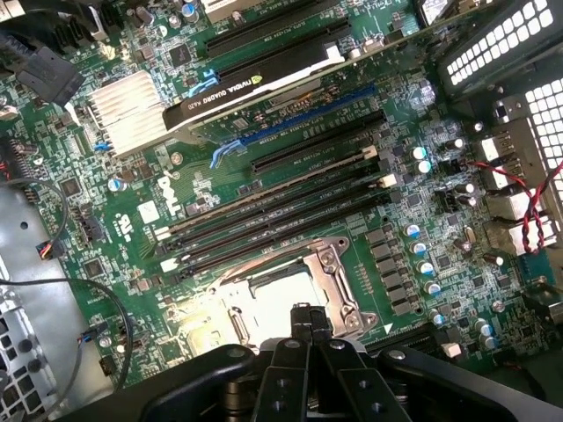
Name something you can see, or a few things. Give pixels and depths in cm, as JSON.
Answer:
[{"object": "cpu", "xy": [263, 294], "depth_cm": 22.9}]

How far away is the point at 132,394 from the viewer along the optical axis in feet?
0.263

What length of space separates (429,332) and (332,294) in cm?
6.8

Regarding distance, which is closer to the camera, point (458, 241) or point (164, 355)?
point (458, 241)

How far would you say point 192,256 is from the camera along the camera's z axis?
0.233 m

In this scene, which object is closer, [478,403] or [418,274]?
[478,403]

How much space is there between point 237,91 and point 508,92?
0.151 metres

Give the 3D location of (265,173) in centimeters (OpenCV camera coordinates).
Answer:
(-1.1, -2.7, 22.9)

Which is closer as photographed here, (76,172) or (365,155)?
(365,155)

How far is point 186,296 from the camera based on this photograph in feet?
0.787

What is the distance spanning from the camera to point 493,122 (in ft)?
0.696

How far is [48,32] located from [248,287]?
0.209m

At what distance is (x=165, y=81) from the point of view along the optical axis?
0.227 metres

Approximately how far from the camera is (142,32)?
22.5cm

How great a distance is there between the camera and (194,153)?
0.756 feet

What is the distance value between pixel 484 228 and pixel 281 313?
5.65 inches

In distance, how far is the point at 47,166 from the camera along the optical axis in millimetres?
237

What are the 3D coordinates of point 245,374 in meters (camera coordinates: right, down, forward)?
(-0.010, 0.045, 0.097)
